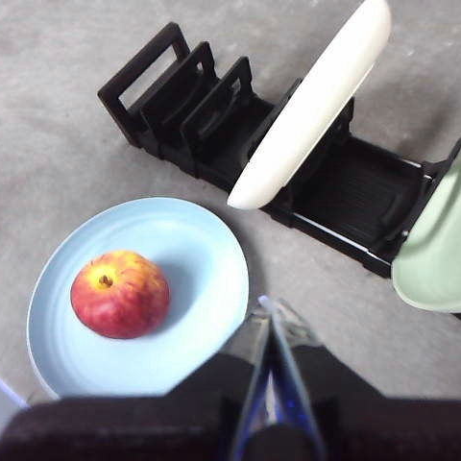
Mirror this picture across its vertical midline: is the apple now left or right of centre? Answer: right
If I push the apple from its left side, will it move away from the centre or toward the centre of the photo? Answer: toward the centre
